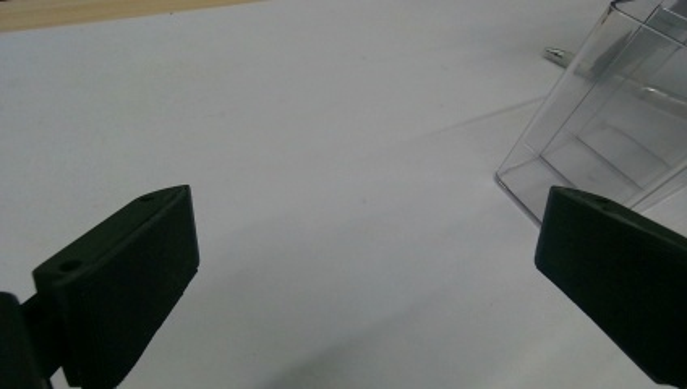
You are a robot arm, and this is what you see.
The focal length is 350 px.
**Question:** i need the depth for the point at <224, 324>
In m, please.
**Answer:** 0.141 m

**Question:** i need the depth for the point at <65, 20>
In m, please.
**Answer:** 0.289 m

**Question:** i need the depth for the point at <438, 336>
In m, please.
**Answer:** 0.148 m

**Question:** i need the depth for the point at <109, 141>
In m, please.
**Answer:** 0.191 m

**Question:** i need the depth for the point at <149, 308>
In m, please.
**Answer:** 0.072 m

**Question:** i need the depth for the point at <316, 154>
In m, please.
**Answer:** 0.204 m

